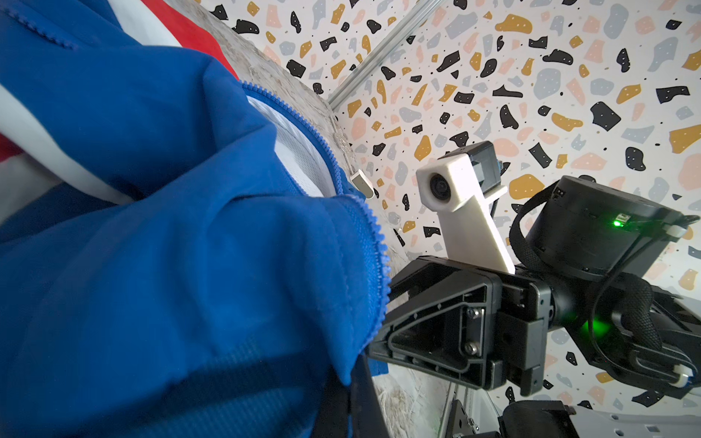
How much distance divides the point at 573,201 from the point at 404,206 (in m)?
0.549

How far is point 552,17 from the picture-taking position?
60.0cm

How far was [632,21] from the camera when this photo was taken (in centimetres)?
55.0

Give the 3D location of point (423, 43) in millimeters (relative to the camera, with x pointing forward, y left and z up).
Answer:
(710, -200, 449)

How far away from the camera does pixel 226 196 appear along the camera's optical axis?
79 mm

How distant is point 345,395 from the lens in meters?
0.070

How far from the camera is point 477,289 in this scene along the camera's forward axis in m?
0.147

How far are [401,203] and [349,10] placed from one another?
456 mm

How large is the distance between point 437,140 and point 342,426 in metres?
0.720

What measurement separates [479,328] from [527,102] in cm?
66.4

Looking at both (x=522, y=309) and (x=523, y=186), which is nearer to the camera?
(x=522, y=309)

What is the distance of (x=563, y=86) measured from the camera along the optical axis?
588 mm

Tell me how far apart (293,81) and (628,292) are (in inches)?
25.10

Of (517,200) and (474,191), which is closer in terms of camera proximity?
(474,191)

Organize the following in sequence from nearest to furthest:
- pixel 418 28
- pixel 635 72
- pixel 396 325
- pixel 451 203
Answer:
pixel 396 325
pixel 451 203
pixel 635 72
pixel 418 28

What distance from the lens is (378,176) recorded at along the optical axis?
0.755 metres

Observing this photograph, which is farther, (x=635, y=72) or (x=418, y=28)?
(x=418, y=28)

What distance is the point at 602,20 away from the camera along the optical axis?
0.568m

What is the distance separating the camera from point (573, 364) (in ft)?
1.729

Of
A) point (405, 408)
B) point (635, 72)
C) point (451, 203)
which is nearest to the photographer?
point (451, 203)

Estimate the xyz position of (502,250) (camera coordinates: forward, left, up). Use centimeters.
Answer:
(16.2, -9.8, -1.9)

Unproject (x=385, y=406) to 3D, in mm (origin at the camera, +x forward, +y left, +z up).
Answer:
(281, -41, -203)

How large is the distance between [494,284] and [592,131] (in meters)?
0.649
